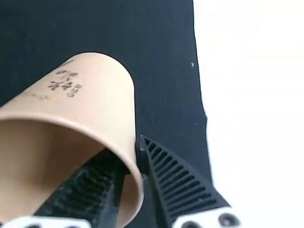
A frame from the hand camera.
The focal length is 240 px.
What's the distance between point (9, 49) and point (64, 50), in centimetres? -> 4.4cm.
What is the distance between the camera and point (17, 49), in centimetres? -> 18.8cm.
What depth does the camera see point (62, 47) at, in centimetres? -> 21.5cm.
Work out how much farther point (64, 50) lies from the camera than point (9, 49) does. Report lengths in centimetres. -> 3.2cm.
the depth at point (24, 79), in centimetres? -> 18.8cm.
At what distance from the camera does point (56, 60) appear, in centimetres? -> 20.9cm.
